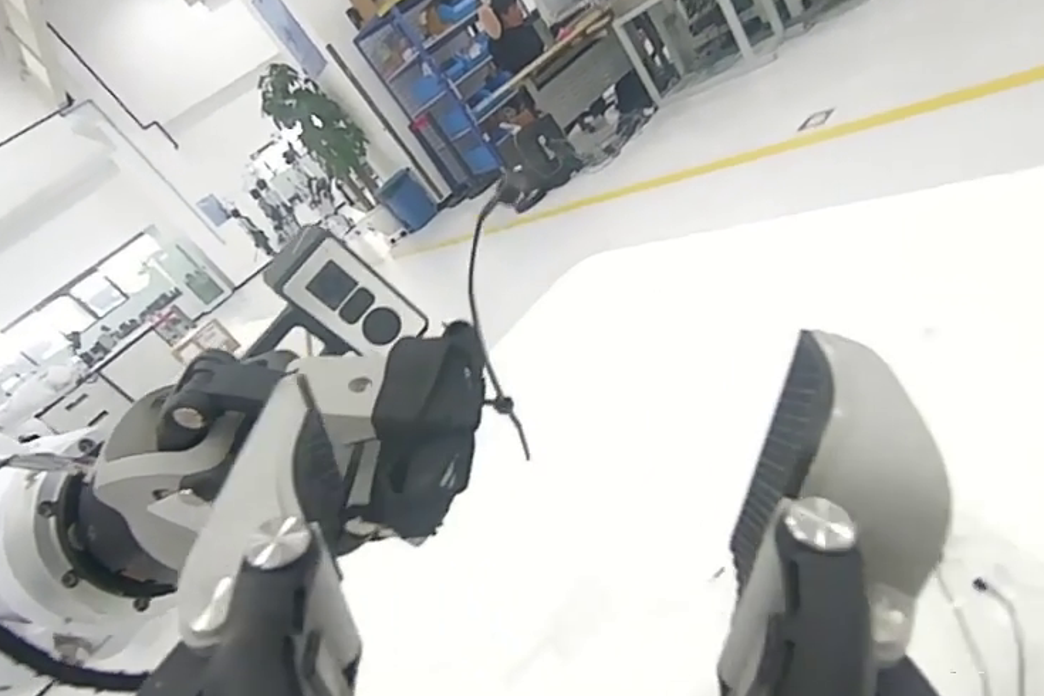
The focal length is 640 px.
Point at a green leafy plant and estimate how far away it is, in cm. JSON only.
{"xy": [297, 108], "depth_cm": 523.7}
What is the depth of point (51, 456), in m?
0.220
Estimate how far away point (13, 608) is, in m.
0.220
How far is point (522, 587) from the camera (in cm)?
43.8
